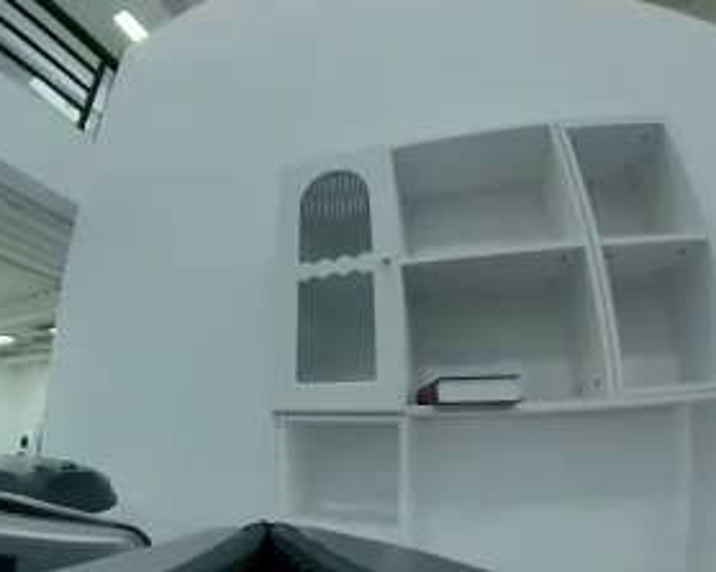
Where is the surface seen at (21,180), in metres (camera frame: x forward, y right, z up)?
(1.462, -1.605, 0.585)

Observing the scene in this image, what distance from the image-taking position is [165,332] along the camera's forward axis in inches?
49.57

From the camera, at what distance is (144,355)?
1253mm

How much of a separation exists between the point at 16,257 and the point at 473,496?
3.218 metres

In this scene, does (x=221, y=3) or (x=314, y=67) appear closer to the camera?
(x=314, y=67)

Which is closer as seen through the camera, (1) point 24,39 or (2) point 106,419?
(2) point 106,419

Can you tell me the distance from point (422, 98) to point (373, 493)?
120.1 cm

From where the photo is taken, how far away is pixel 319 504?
924 millimetres

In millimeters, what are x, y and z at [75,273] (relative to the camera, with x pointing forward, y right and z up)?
(1538, -1318, 98)

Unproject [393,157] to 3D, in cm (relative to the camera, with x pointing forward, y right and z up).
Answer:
(99.5, 9.6, 32.6)

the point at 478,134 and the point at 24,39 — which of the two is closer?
the point at 478,134

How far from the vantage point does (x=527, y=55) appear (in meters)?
1.213

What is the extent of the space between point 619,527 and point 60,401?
6.600 ft

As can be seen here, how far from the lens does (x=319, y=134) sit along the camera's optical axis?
4.352 ft

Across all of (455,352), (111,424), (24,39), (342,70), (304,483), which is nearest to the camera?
(304,483)

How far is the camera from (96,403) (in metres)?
1.251

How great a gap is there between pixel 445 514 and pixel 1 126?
2.343 metres

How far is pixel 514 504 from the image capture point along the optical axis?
0.843 metres

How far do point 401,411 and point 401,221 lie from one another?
42.5 centimetres

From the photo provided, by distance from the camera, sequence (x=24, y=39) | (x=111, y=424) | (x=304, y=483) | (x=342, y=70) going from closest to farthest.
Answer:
(x=304, y=483) → (x=111, y=424) → (x=342, y=70) → (x=24, y=39)

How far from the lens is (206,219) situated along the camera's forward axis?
136.2 cm

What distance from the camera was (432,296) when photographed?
104.3cm

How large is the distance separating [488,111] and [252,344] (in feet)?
3.352
